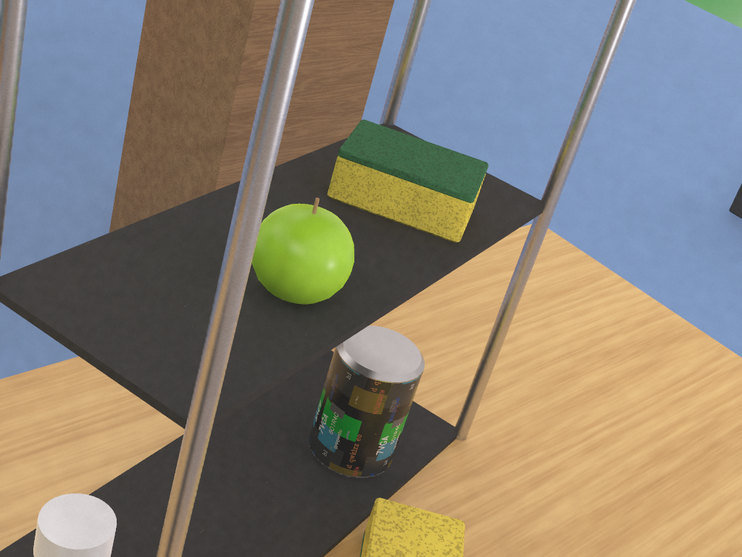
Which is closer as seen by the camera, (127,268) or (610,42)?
(127,268)

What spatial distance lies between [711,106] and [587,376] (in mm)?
3064

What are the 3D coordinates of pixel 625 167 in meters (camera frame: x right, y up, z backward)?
(0.740, 0.321, -3.342)

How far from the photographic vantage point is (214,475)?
0.921 meters

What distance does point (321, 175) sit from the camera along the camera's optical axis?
2.855 feet

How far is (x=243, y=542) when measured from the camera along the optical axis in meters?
0.867

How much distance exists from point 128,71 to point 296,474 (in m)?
2.263

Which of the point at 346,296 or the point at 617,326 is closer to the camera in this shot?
the point at 346,296

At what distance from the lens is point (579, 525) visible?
99.4 centimetres

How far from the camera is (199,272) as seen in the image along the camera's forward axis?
715 millimetres

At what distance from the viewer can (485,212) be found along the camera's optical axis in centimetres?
88.9

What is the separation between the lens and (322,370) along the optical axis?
1.078 metres

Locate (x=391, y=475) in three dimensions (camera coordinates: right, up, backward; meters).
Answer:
(0.018, -0.167, -0.977)

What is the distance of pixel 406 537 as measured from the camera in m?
0.867

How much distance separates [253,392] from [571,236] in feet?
7.605

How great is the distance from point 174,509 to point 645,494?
1.883 feet

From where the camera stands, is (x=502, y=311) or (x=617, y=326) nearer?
(x=502, y=311)
